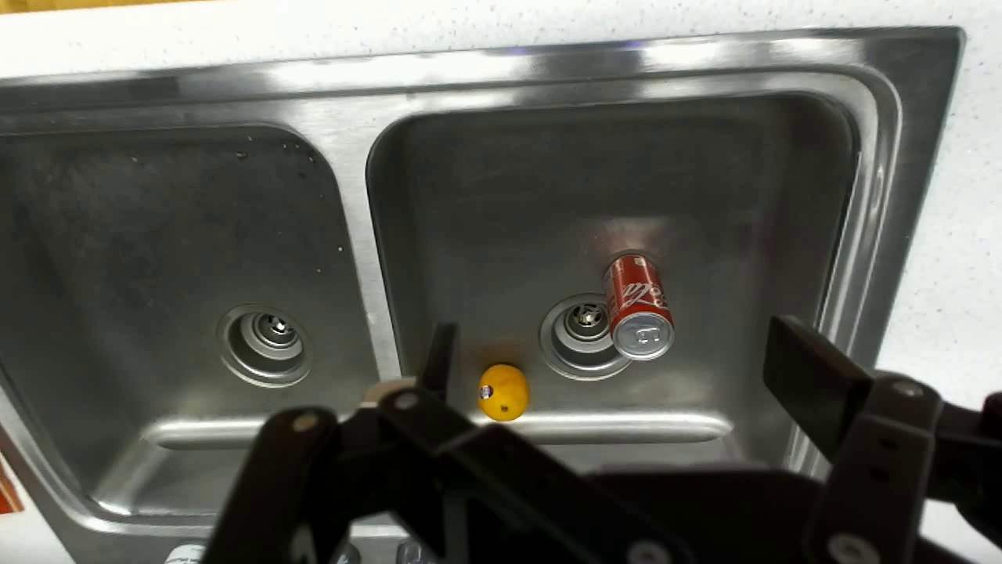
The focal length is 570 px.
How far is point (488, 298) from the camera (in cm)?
61.8
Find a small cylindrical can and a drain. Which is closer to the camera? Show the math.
Small cylindrical can: at (642, 323), depth ≈ 50.4 cm
Drain: at (262, 339), depth ≈ 69.2 cm
Depths: 50.4 < 69.2
Closer: small cylindrical can
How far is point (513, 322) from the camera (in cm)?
63.3
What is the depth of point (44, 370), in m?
0.580
